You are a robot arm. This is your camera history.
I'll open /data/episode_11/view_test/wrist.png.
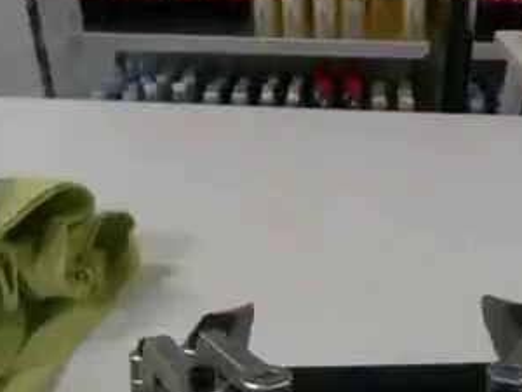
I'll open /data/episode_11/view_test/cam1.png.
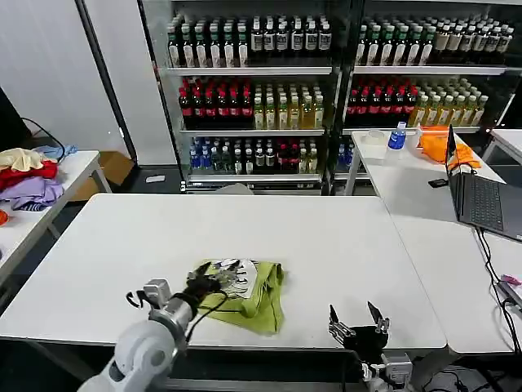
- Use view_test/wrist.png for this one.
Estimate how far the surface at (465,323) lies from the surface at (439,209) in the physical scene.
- 155 millimeters
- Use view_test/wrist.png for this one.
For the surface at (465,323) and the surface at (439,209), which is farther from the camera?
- the surface at (439,209)
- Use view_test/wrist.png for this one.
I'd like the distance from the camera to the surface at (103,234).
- 407 millimeters
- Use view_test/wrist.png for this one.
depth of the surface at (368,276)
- 406 millimeters
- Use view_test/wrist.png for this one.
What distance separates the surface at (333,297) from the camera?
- 389 millimeters
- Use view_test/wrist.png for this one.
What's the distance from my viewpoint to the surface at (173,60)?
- 1699 millimeters
